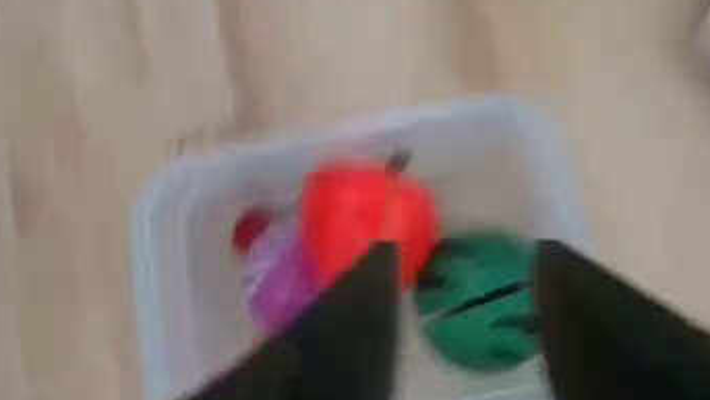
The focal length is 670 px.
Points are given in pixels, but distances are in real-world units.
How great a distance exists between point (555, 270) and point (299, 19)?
0.28 m

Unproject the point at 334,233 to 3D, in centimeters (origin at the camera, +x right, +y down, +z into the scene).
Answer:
(-0.7, 1.2, 25.8)

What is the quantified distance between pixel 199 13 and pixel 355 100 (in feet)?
0.33

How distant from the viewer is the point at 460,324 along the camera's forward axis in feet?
0.86

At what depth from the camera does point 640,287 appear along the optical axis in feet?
1.02

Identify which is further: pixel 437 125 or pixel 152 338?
pixel 437 125

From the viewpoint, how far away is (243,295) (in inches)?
13.55

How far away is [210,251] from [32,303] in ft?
0.33

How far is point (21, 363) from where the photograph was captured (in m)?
0.37

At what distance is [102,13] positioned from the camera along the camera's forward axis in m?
0.38

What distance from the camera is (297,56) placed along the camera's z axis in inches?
13.82

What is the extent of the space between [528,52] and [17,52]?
0.28 metres

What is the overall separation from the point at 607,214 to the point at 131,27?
26.8cm

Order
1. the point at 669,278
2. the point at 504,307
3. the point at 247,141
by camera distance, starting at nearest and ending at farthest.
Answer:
the point at 504,307
the point at 669,278
the point at 247,141

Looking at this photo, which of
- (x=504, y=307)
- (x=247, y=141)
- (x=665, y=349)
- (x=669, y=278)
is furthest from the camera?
(x=247, y=141)

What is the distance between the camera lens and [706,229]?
307 millimetres

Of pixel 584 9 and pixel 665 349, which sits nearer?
pixel 665 349

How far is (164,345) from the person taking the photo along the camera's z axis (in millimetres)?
279

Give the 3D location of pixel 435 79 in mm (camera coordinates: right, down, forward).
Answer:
(41, -60, 335)

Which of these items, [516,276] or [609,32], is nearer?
[516,276]

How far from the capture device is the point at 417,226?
10.28 inches

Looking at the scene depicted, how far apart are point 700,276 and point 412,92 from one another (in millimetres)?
163

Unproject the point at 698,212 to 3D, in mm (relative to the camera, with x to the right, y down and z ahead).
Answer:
(162, 6, 308)
